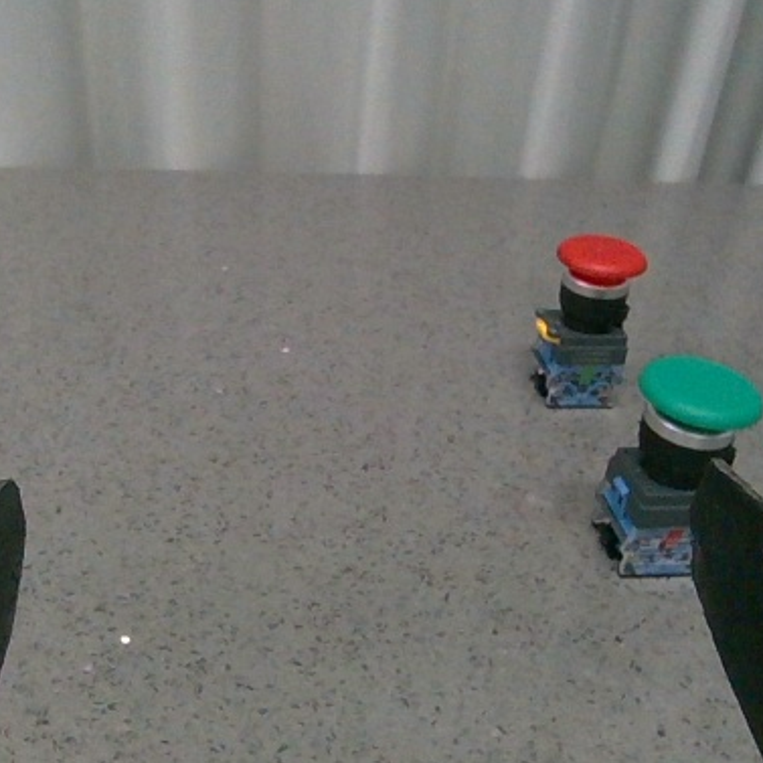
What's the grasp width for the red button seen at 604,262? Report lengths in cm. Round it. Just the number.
4
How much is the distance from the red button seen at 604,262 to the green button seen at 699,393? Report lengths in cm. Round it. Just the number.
10
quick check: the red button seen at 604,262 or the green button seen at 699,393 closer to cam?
green button
